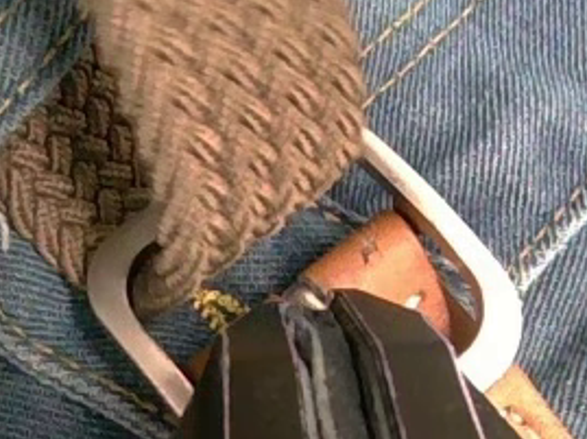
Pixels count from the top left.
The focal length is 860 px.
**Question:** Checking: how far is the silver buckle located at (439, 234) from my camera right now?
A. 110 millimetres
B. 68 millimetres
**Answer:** A

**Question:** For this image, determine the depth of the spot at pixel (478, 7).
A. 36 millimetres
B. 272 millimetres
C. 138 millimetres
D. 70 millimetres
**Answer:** C

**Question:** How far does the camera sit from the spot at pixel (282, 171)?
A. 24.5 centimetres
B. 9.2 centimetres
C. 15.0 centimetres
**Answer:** B

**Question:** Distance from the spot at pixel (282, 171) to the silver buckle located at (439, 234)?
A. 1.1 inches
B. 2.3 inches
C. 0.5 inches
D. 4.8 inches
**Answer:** A

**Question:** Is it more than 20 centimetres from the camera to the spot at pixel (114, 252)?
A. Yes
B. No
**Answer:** B

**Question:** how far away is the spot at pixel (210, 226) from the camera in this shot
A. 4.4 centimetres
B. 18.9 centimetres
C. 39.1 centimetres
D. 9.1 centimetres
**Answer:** D

